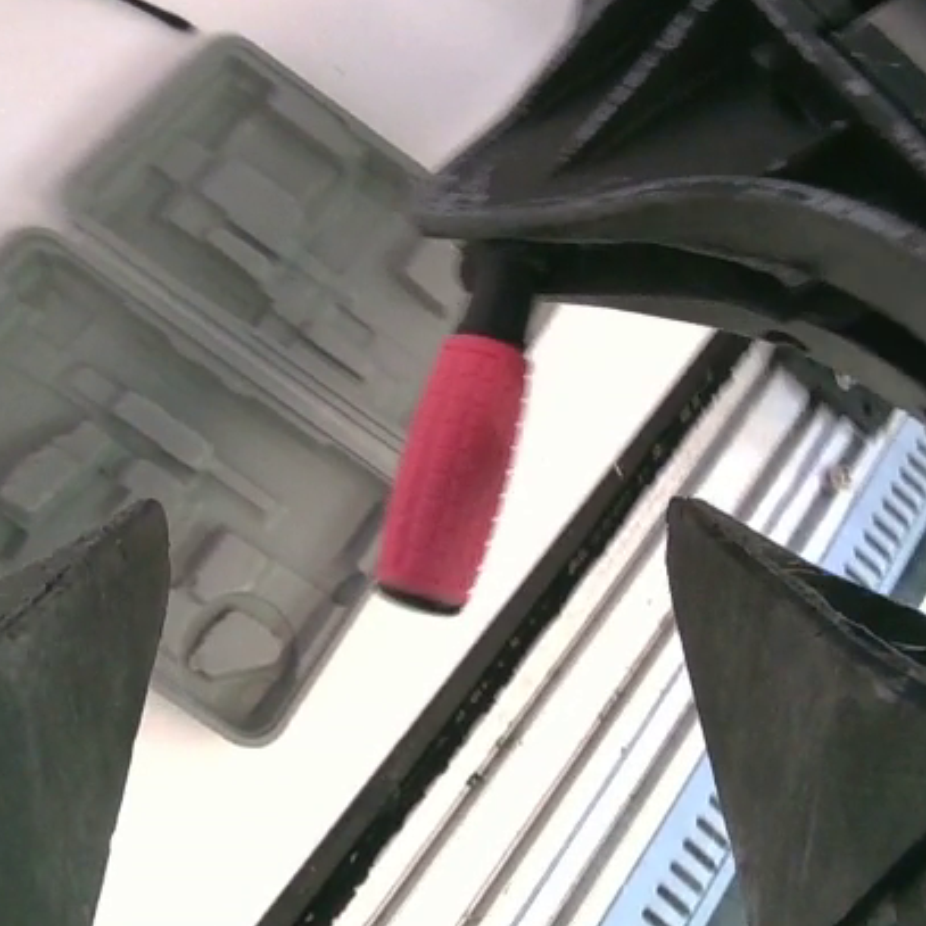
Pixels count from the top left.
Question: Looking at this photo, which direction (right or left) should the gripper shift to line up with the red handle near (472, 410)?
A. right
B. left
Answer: A

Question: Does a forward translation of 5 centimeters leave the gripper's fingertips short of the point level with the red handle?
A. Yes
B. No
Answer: B

